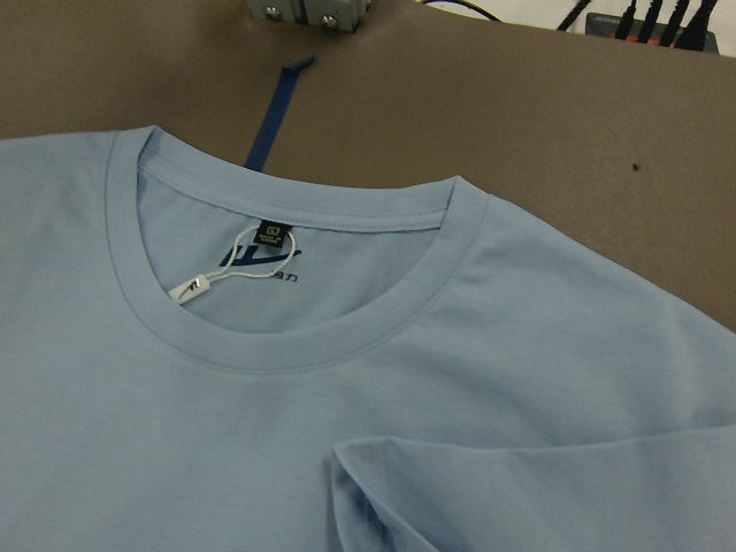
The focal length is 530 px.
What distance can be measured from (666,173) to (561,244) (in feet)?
0.22

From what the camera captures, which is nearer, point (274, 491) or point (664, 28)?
point (274, 491)

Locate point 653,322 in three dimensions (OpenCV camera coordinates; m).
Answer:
(0.124, 0.021, 0.232)

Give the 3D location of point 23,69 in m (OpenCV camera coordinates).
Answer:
(-0.201, -0.119, 0.307)

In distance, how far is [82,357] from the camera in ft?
0.80

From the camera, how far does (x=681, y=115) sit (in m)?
0.27

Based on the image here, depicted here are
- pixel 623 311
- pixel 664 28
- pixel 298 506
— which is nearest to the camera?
pixel 298 506

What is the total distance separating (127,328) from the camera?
246 millimetres

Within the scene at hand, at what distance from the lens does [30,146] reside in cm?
28.6

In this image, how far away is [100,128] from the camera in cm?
28.8

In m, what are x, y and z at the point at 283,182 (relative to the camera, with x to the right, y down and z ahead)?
(-0.043, -0.047, 0.269)

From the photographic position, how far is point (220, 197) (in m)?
0.27

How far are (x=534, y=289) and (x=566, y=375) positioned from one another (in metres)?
0.04

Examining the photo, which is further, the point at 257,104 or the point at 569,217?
the point at 257,104

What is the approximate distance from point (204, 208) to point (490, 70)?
0.550ft

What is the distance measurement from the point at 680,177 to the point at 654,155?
0.02 meters

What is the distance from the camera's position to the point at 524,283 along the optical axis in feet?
0.80

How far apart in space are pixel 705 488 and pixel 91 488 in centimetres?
24.8

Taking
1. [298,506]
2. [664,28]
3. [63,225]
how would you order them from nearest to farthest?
[298,506]
[63,225]
[664,28]

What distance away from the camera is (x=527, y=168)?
26.4cm

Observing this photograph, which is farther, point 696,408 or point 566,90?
point 566,90

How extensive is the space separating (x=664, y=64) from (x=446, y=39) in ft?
0.38

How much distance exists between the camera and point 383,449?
0.22 m
